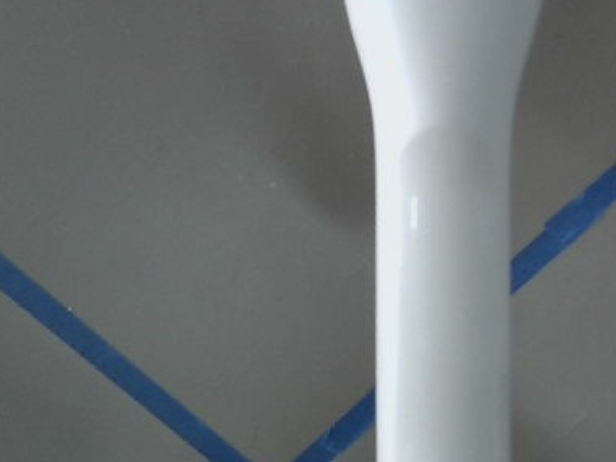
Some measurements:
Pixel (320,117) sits 23.6 cm from the camera.
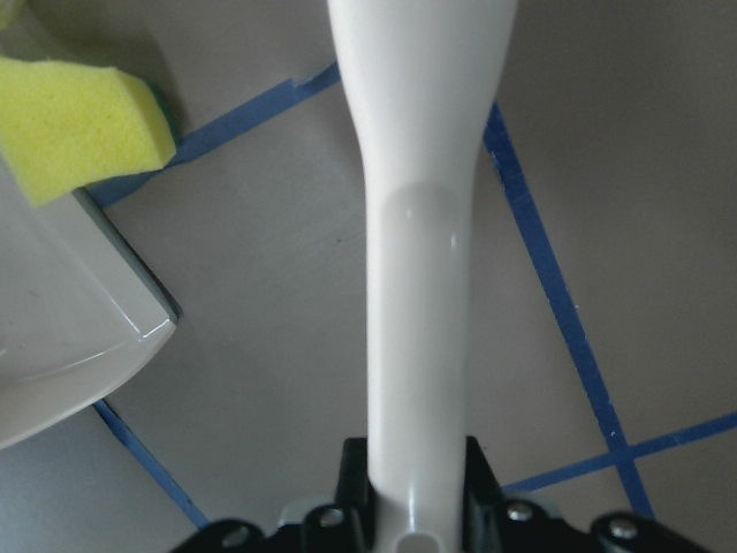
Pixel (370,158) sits 12.5 cm from the camera.
